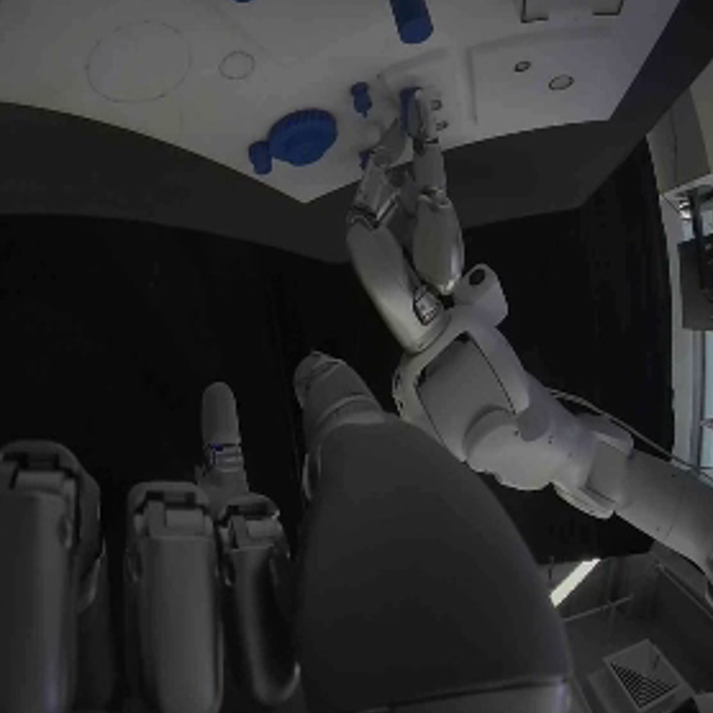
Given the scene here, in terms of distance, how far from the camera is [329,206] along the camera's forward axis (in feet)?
1.692

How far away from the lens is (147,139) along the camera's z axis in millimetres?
231

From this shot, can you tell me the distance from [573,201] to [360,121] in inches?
22.43

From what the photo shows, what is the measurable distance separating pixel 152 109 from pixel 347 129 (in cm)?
17.8

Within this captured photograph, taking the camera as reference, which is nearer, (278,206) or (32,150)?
(32,150)

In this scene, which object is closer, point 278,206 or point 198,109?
point 198,109

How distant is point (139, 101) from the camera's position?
187mm

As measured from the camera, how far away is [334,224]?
1.987ft

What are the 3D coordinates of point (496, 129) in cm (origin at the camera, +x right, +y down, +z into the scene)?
(15.7, -20.5, 35.2)

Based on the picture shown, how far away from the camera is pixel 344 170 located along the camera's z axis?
403 mm

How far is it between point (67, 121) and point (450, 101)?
0.983 ft

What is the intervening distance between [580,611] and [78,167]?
9.148 feet

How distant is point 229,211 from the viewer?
16.80 inches

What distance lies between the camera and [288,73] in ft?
0.727

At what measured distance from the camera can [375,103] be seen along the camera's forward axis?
0.285 meters

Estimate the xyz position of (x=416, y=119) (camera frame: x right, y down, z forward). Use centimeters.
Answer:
(5.1, -15.2, 25.8)

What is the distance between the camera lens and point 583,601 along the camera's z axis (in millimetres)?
1805

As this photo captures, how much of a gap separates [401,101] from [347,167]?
141 millimetres

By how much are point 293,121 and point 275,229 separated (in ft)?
0.954

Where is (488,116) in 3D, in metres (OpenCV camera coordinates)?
(0.137, -0.198, 0.321)
